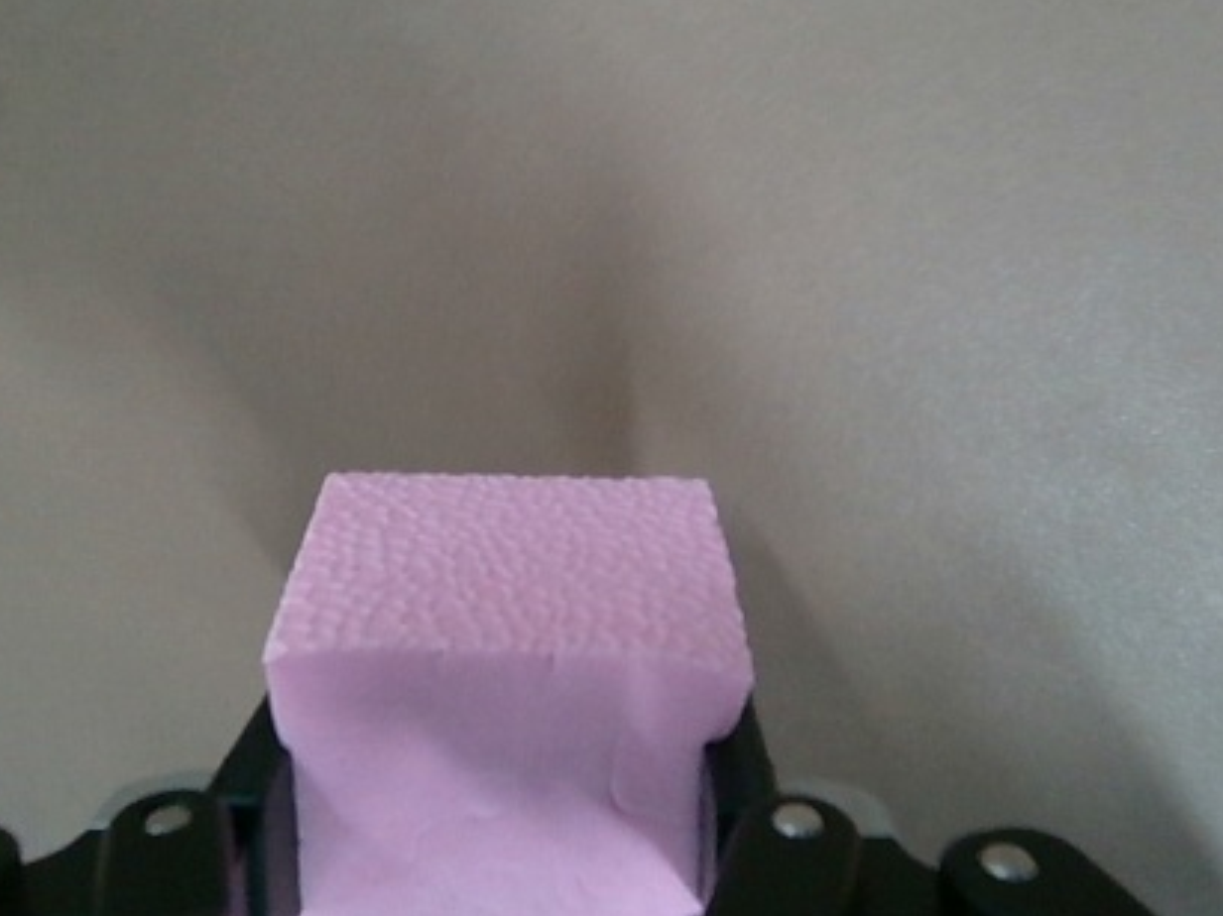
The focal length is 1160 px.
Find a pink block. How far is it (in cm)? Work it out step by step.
Location: (504, 658)
Endpoints: (293, 752), (700, 752)
Size in the image = 700 − 293 = 407 px
Actual size ≈ 4.6 cm
Distance from the camera = focal length × actual size ÷ size in the image = 1160 × 4.6 ÷ 407 = 13.1 cm
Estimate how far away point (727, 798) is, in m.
0.125
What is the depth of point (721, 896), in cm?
10.0
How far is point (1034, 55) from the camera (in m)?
0.198
